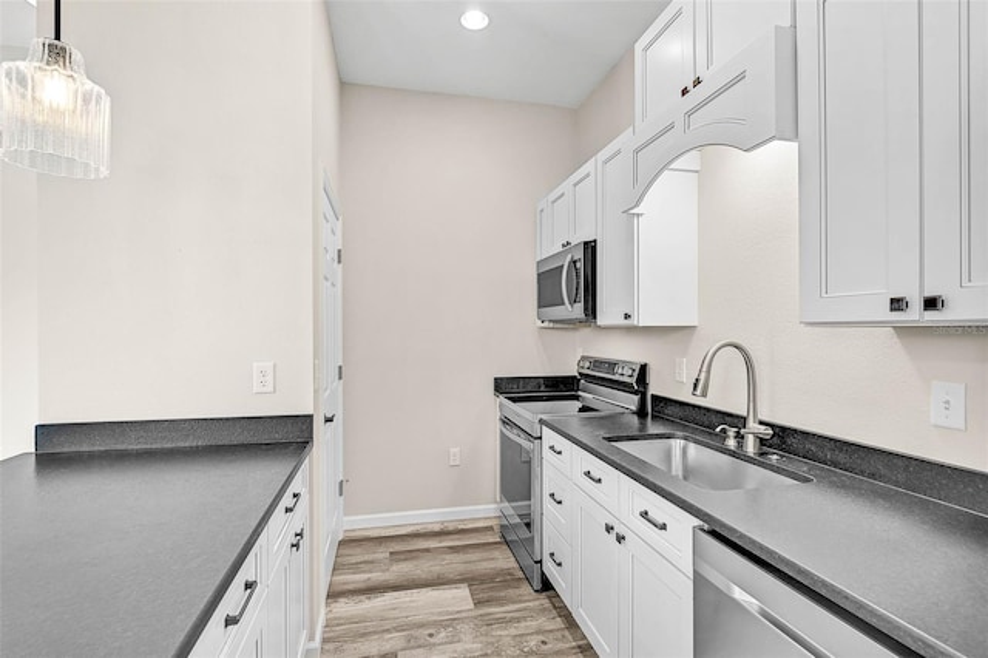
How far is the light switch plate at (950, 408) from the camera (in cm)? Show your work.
Endpoints: (948, 381), (948, 429)
Real span ≈ 11.8 cm
Span in the image = 429 − 381 = 48 px
Focal length ≈ 510 px
Depth = focal length × real span ÷ span in the image = 510 × 11.8 ÷ 48 = 125.4 cm
